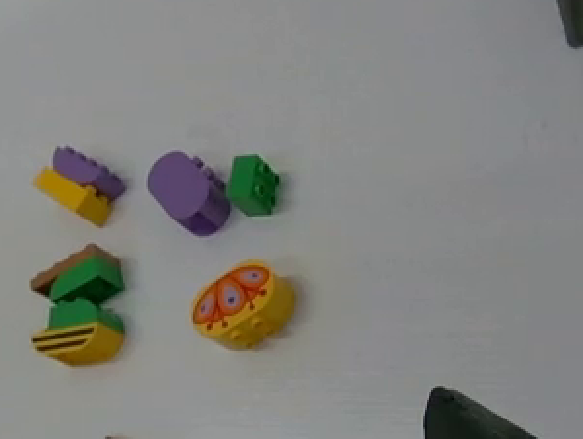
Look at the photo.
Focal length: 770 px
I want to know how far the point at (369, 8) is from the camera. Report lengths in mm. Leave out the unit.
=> 584
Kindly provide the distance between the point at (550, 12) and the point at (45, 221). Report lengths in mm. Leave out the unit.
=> 415
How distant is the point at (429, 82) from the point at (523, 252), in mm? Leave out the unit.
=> 141
